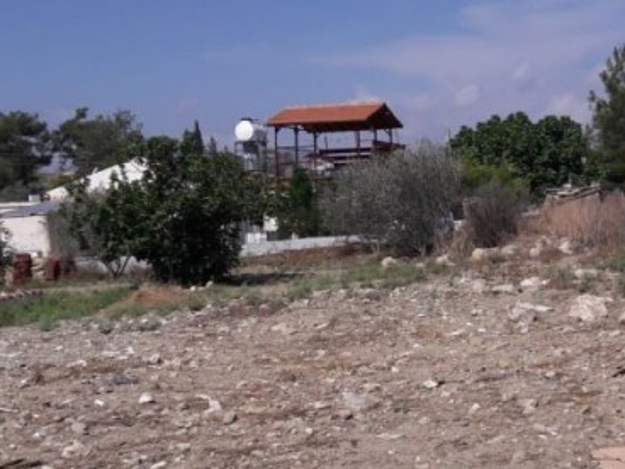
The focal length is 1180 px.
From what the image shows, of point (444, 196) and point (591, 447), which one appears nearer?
point (591, 447)

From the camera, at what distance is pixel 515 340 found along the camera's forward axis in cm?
960

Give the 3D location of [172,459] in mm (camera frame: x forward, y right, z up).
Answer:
(6605, -785, -1261)

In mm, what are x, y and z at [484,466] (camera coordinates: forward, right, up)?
(6026, 894, -1204)

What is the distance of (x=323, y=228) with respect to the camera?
2764 cm

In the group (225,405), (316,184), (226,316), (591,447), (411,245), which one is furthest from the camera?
(316,184)

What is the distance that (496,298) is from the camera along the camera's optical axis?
1229 centimetres

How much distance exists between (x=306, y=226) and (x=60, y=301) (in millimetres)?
14092

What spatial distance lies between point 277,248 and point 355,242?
290 cm

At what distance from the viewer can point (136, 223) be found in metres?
18.3

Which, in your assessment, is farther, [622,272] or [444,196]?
[444,196]

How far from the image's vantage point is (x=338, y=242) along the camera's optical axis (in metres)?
25.2

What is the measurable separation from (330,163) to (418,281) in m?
20.0

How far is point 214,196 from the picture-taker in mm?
18355

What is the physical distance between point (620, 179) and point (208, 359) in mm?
21599

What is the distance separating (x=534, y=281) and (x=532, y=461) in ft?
24.8

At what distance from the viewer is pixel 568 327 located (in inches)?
397

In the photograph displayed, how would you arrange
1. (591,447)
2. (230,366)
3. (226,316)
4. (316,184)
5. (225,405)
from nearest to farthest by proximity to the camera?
1. (591,447)
2. (225,405)
3. (230,366)
4. (226,316)
5. (316,184)

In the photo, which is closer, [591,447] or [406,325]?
[591,447]

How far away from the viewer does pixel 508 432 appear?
6635 mm

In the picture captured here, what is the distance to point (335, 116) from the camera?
35.7 metres

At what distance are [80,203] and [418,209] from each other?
257 inches

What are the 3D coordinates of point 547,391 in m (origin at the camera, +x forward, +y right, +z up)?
(7.55, 1.53, -1.02)
